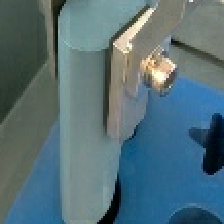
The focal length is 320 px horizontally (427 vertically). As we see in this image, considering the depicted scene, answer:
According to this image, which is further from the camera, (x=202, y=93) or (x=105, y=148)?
(x=202, y=93)

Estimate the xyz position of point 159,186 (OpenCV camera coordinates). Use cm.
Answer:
(3.1, 3.6, 21.0)

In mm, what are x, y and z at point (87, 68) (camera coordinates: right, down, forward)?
(-9, -12, 119)

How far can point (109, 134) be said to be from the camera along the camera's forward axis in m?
0.141

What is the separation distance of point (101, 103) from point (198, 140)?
13.3 centimetres

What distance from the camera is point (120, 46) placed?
0.372ft

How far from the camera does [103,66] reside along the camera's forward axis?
121 mm

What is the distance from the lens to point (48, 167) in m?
0.208

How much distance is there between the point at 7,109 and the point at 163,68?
21.3 cm

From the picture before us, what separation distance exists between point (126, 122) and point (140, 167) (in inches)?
3.35

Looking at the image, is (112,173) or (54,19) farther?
(112,173)

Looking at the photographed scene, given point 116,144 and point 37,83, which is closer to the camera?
point 116,144

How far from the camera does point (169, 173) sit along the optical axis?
0.707ft

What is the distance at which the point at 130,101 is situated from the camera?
0.130 meters

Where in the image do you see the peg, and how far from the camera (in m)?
[91, 120], 0.135 m

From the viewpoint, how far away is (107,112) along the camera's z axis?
0.134 meters

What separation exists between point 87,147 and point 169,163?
0.299 feet

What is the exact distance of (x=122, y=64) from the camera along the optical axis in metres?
0.115
